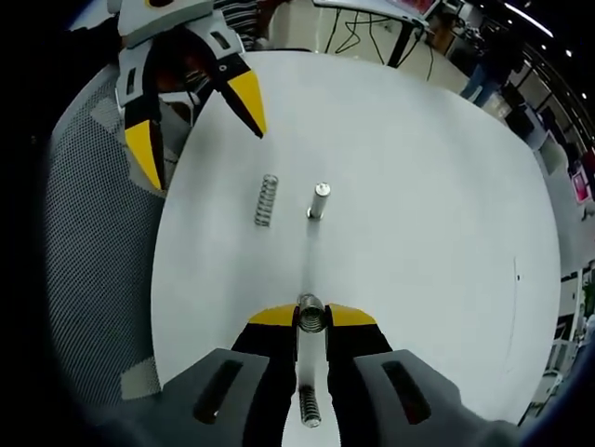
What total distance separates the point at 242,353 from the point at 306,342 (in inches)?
4.75

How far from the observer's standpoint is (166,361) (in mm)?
136

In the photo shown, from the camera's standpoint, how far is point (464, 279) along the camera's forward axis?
0.188 metres

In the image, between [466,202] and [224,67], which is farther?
[466,202]

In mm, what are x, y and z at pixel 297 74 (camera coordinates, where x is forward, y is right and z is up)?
(286, -15, 269)

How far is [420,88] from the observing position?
0.317 meters

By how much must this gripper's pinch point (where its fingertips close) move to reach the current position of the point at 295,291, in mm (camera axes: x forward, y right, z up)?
(51, -13, -3)

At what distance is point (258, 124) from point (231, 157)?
120mm

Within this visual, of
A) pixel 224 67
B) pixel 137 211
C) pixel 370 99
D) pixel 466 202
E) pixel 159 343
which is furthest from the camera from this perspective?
pixel 370 99

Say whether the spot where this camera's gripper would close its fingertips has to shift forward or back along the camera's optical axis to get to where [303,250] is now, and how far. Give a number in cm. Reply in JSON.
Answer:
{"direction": "forward", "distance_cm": 6.4}

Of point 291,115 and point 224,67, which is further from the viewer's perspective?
point 291,115

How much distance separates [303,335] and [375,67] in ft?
1.656

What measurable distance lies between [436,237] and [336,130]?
0.621 ft

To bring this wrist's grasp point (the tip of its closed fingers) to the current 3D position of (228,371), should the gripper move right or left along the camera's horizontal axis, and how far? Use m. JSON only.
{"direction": "left", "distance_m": 0.030}

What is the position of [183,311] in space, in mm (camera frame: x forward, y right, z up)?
(160, -125, -93)

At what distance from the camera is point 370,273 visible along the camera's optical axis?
186 mm

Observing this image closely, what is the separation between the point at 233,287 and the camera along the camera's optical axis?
6.82 inches

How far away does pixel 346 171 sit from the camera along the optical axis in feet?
0.726

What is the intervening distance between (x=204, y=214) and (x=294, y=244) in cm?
10.4

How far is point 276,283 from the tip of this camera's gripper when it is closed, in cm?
6.1

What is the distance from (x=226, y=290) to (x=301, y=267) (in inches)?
3.03

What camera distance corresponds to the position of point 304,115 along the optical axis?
0.249m

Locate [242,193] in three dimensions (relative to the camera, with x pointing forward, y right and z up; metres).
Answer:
(0.205, -0.068, 0.031)

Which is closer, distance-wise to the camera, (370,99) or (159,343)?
(159,343)

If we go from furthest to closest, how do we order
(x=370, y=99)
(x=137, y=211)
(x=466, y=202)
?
(x=370, y=99) → (x=466, y=202) → (x=137, y=211)

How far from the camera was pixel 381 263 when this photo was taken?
19.0cm

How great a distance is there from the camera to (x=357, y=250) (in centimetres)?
19.3
